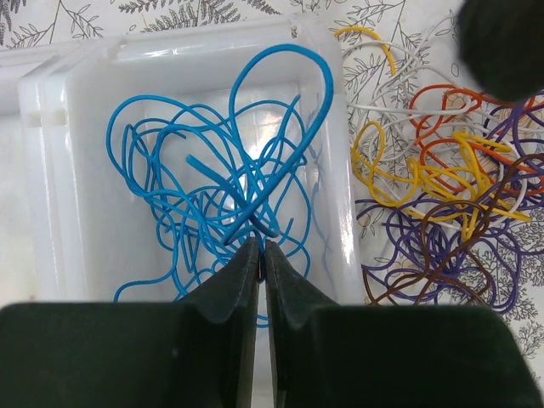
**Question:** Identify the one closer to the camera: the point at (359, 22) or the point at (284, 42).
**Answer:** point at (284, 42)

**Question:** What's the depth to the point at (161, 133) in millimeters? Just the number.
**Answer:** 202

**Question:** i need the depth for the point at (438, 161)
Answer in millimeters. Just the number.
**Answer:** 202

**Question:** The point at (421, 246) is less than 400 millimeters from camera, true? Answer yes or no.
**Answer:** yes

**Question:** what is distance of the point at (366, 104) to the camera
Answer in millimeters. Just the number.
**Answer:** 206

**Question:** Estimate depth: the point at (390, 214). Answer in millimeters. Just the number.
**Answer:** 204

